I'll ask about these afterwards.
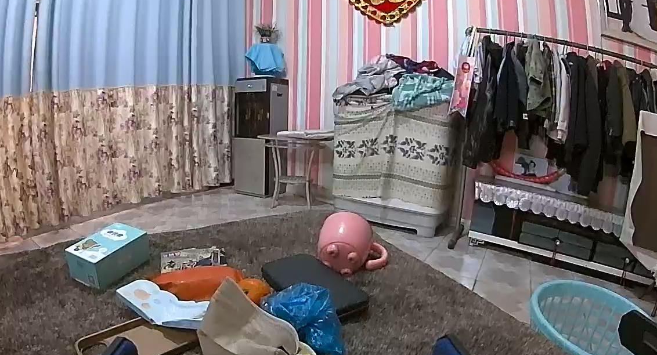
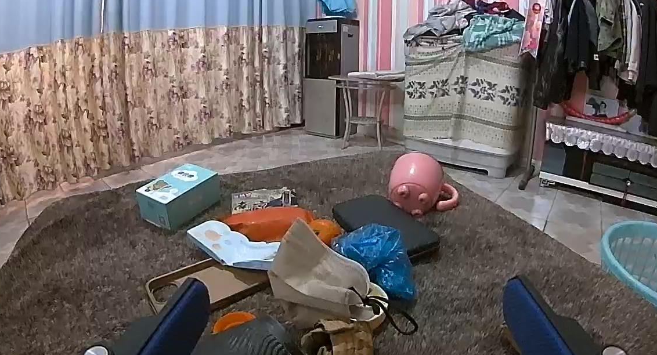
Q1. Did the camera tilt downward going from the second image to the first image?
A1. No.

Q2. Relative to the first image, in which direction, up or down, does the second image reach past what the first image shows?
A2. Down.

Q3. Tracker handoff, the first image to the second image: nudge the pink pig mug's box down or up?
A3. Up.

